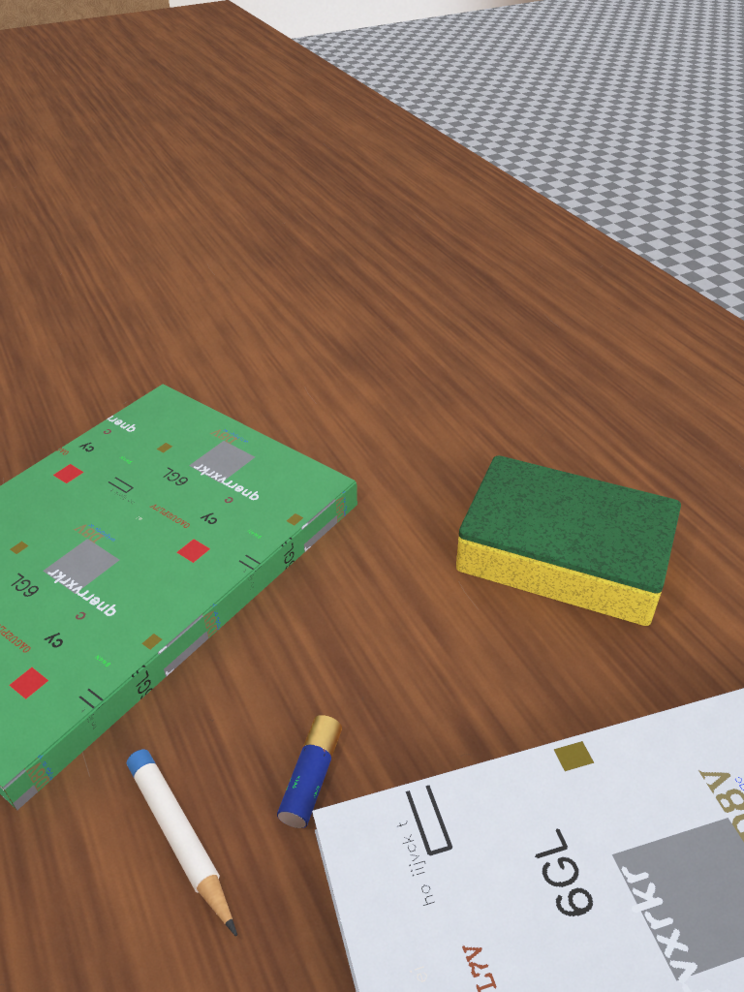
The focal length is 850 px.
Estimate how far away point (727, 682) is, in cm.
42.9
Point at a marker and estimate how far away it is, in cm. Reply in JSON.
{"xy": [179, 834], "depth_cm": 36.2}
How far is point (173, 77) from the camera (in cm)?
114.7
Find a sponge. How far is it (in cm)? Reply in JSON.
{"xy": [570, 539], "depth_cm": 45.8}
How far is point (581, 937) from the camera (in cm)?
32.4
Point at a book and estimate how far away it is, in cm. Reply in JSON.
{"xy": [137, 565], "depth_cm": 46.5}
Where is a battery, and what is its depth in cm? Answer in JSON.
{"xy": [309, 772], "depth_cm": 38.0}
